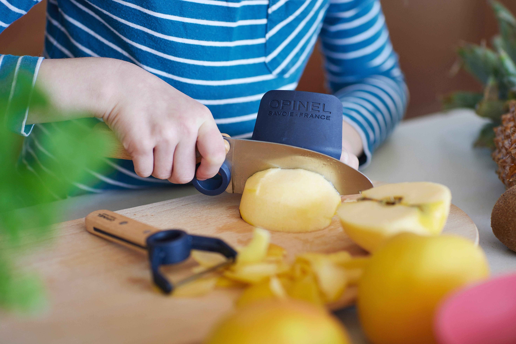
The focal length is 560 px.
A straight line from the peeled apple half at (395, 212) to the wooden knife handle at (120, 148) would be 198 mm long.
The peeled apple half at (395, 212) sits 341 mm from the camera.
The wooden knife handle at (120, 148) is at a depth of 404 mm.
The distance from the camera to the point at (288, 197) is 389 mm.
